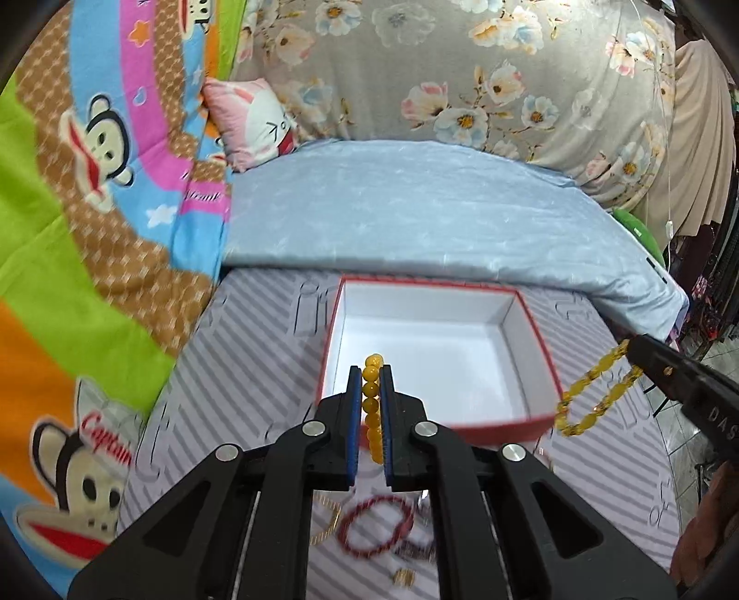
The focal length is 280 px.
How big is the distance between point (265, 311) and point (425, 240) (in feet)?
0.940

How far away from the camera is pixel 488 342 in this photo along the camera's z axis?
1.159ft

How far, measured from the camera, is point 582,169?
89.6cm

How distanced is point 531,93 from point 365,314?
111.8 centimetres

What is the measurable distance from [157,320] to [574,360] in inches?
24.46

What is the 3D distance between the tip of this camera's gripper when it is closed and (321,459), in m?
0.067

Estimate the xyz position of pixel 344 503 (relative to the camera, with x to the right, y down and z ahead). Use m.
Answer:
(-0.022, 0.180, 0.203)

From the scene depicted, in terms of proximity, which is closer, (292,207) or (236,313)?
(236,313)

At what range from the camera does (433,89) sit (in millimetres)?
837

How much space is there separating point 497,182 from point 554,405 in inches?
32.05

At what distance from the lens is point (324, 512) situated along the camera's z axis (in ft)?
0.641

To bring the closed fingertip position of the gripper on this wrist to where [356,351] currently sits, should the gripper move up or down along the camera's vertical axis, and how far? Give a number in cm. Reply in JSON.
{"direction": "down", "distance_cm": 2.7}

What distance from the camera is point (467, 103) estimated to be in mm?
860

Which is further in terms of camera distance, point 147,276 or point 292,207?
point 292,207

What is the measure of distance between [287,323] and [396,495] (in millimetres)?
249

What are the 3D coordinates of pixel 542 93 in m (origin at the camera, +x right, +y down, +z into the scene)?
(0.683, -0.817, 0.743)

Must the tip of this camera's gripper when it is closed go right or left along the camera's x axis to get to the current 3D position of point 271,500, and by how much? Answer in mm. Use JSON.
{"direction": "left", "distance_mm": 20}

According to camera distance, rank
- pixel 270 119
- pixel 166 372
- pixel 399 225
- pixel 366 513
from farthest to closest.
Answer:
pixel 270 119
pixel 399 225
pixel 166 372
pixel 366 513

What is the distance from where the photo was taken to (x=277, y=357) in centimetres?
32.1

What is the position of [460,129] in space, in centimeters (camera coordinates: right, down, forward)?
(36.8, -69.0, 96.0)

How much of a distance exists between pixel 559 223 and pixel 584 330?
0.400 metres

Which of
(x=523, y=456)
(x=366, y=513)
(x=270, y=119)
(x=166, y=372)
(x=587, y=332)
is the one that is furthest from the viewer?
(x=270, y=119)

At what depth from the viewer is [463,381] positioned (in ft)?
1.005

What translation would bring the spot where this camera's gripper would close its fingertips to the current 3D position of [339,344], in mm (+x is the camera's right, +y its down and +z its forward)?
(-35, 17, 197)

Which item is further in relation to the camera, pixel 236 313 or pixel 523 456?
pixel 236 313

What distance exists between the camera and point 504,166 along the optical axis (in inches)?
36.65

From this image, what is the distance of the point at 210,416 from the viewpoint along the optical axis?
0.827ft
